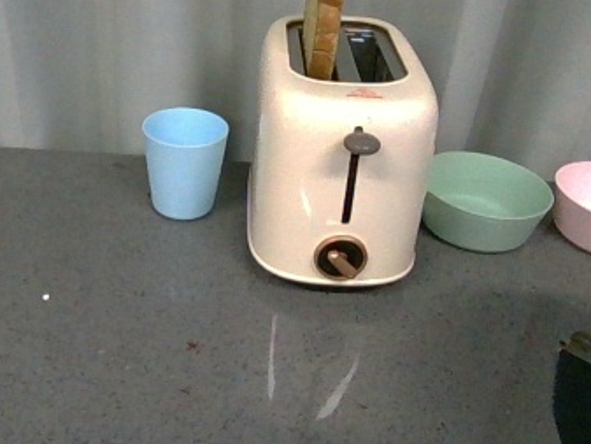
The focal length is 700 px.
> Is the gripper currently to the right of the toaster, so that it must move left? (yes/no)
no
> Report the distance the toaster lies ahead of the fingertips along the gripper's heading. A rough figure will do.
362mm
